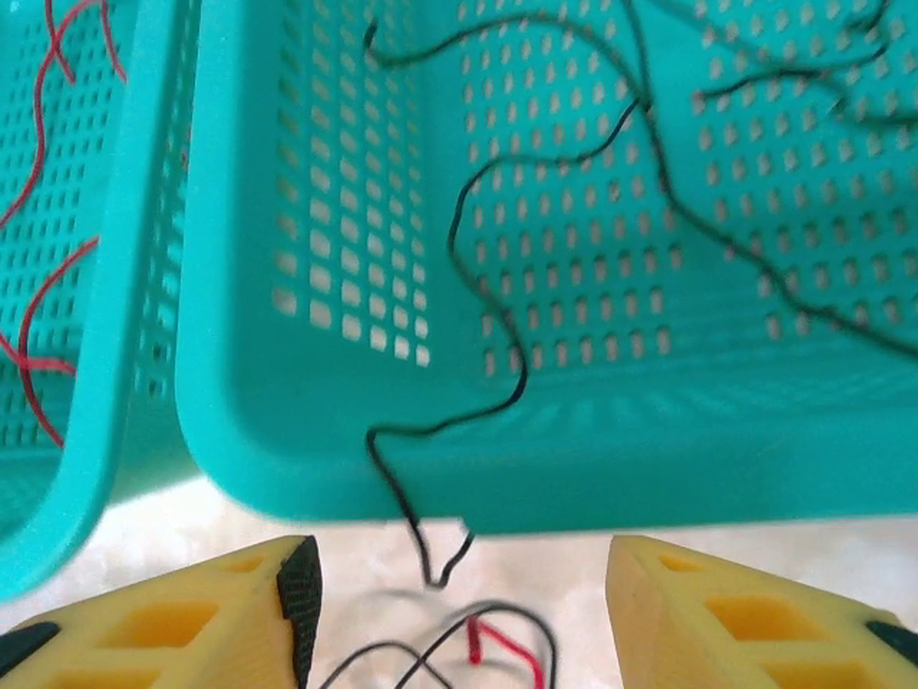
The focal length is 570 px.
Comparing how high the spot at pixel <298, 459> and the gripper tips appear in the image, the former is higher.
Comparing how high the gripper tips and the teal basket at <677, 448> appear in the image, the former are lower.
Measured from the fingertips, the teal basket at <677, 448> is 40mm away.
